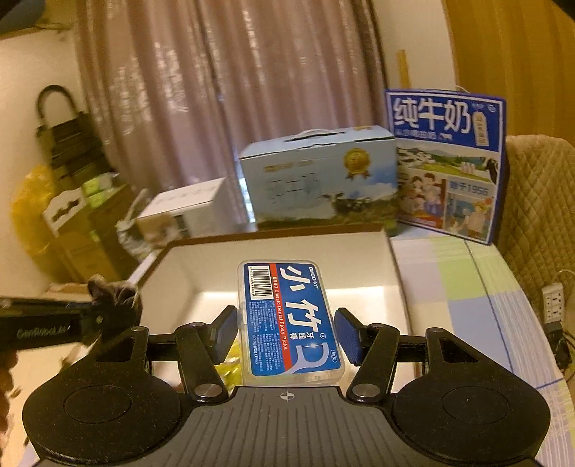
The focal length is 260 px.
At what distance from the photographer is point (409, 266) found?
0.432 meters

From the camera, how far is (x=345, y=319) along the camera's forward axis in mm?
113

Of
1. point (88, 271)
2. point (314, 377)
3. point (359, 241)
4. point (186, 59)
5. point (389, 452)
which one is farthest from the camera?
point (186, 59)

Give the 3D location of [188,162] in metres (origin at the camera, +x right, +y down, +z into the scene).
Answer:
(-0.603, -0.526, 1.503)

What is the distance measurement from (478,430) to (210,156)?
5.319 feet

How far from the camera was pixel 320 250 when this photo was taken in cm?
38.6

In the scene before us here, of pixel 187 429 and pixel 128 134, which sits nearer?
pixel 187 429

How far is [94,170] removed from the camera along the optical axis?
1499mm

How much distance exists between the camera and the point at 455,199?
16.86 inches

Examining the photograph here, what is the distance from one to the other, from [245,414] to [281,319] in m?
0.075

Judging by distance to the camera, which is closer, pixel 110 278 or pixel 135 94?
pixel 110 278

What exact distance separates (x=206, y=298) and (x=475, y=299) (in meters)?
0.453

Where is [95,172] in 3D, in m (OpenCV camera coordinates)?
(-1.362, -0.540, 1.502)

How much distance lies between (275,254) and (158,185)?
1.516m

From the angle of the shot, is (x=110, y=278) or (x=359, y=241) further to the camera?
(x=110, y=278)

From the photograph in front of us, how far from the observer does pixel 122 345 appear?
0.073 meters

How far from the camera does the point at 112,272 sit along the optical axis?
3.430ft

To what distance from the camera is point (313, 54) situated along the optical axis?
1.054 metres

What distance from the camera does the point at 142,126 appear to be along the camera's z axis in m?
1.390

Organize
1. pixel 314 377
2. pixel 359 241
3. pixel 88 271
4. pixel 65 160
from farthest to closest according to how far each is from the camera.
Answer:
pixel 65 160, pixel 88 271, pixel 359 241, pixel 314 377

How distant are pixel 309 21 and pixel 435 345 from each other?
4.677ft

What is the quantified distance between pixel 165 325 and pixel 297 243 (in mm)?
245

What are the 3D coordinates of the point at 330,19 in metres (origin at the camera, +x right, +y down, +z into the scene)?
(0.202, -1.085, 0.916)
